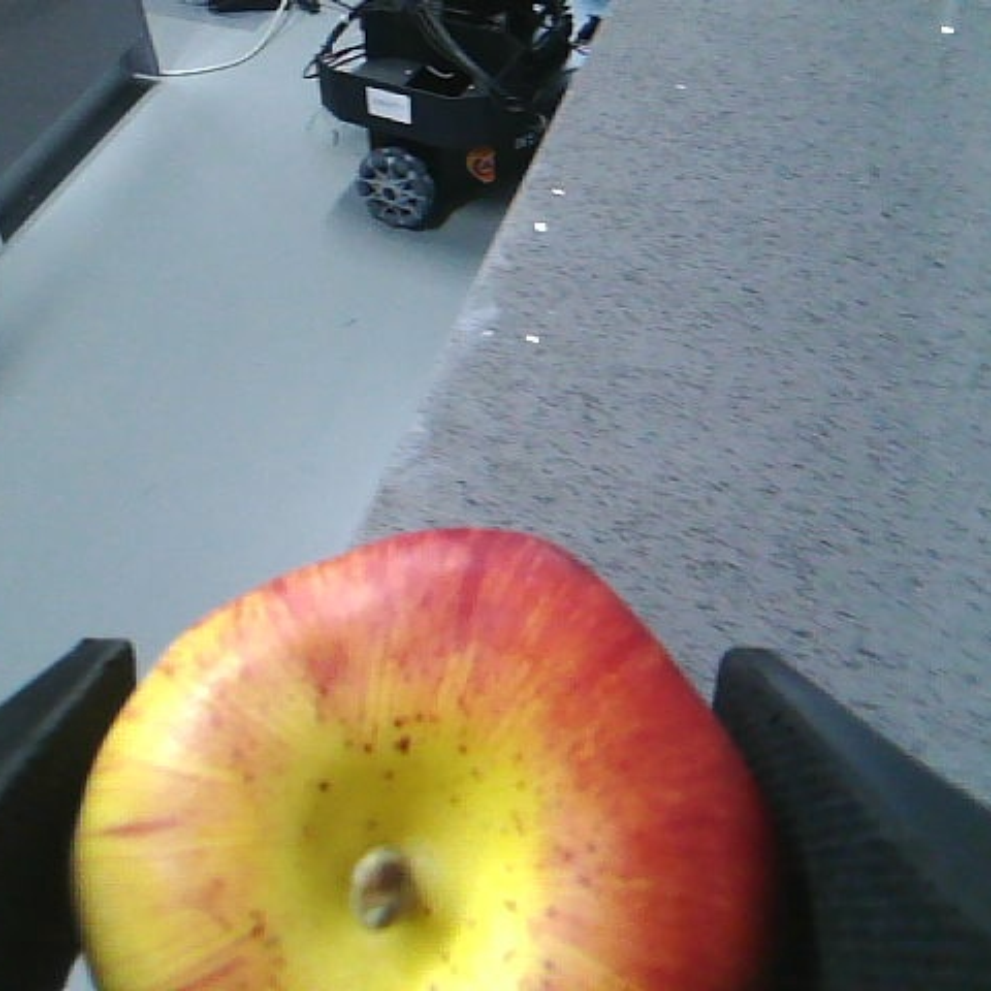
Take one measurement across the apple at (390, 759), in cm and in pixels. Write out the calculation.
Real size ~ 6.1 cm
Edge pixels: (98, 759), (742, 759)
Size in pixels = 742 - 98 = 644 px
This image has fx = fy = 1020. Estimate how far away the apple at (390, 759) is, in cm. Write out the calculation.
Depth = focal length * real size / size in pixels = 1020 * 6.1 / 644 = 9.7 cm
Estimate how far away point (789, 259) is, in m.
0.532
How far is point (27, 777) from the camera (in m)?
0.089
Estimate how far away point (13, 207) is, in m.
1.937
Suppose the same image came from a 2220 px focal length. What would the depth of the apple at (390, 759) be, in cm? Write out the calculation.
Depth = focal length * real size / size in pixels = 2220 * 6.1 / 644 = 21.0 cm
